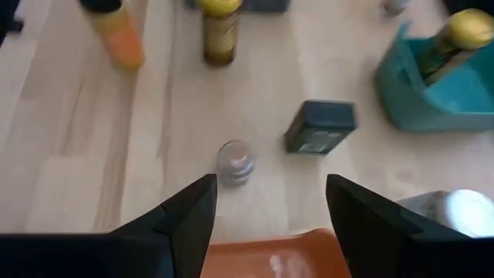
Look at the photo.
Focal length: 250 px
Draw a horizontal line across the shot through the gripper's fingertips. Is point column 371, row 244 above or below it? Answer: below
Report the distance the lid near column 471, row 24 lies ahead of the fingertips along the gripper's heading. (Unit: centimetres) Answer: approx. 21.7 centimetres
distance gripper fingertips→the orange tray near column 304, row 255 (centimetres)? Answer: approx. 19.7 centimetres
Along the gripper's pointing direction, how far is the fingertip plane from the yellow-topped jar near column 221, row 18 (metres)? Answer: approx. 0.217 metres
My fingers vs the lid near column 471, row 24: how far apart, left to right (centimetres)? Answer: 24.4 centimetres to the right
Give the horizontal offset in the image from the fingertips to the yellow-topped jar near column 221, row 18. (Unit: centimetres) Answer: 4.1 centimetres to the left
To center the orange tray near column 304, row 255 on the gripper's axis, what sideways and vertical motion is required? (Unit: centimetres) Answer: 5.0 centimetres to the right, 15.5 centimetres down
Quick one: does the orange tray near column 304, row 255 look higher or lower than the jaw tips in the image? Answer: lower
